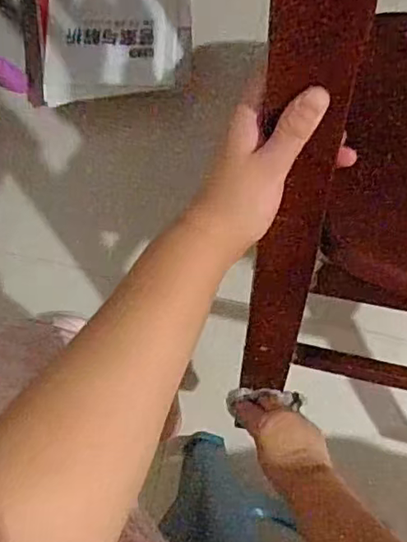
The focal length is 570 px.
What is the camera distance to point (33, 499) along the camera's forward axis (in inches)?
10.38

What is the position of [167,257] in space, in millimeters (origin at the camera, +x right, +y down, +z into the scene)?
(-22, -8, 347)

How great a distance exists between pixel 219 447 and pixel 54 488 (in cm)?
67.6

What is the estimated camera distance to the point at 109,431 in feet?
0.989

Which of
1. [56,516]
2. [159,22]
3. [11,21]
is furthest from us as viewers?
[11,21]

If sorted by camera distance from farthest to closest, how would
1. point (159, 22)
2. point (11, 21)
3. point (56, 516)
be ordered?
point (11, 21) → point (159, 22) → point (56, 516)

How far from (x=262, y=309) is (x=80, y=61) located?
1.824ft

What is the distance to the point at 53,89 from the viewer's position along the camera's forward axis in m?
0.911

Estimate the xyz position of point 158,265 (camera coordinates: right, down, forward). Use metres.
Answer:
(-0.027, -0.003, 0.344)

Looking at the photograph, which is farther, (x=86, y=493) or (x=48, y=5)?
(x=48, y=5)

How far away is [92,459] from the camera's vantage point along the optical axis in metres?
0.291

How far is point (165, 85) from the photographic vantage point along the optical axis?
901 millimetres

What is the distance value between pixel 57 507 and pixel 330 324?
2.409 feet

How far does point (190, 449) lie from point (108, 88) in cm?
58.7

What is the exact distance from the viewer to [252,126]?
0.354 m

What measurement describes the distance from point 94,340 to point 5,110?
2.567 feet

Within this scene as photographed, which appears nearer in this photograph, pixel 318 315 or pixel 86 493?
pixel 86 493

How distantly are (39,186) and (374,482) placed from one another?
773 mm

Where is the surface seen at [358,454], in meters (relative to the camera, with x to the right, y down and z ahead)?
(0.265, 0.315, 0.960)

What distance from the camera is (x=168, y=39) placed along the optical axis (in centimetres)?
89.0

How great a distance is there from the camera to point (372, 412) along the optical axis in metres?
0.953

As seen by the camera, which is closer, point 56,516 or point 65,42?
point 56,516

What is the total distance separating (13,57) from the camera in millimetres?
1002
